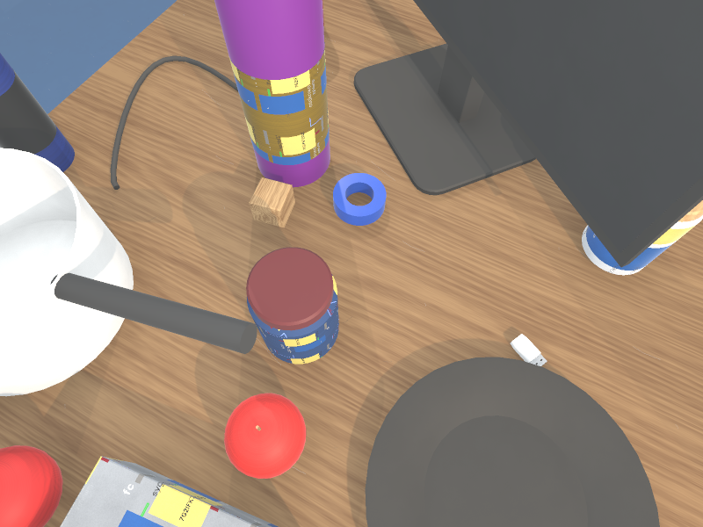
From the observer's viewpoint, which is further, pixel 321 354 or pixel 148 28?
pixel 148 28

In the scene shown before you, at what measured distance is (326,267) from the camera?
15.01 inches

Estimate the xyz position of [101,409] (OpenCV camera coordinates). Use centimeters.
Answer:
(-22.9, 13.4, 43.1)

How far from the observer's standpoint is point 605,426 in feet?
1.348

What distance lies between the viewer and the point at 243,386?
0.441m

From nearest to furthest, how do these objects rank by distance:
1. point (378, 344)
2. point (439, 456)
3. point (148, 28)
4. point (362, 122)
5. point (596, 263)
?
point (439, 456)
point (378, 344)
point (596, 263)
point (362, 122)
point (148, 28)

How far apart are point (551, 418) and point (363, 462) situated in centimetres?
17.3

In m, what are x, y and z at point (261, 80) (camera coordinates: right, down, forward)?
(-0.079, -0.160, 0.412)

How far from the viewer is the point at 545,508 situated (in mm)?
392

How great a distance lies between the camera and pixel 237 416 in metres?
0.375

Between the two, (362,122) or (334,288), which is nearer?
(334,288)

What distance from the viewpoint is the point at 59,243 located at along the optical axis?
506mm

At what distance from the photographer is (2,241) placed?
1.665 feet

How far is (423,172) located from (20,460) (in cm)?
46.2

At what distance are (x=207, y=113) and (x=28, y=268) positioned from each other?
0.893 feet

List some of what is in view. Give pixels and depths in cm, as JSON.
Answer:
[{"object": "block", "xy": [272, 202], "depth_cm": 49.5}, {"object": "jar", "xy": [294, 304], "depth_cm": 36.6}, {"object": "plug", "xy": [527, 350], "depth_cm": 45.0}]

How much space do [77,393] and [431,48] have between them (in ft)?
1.933

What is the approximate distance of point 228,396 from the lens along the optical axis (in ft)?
1.433
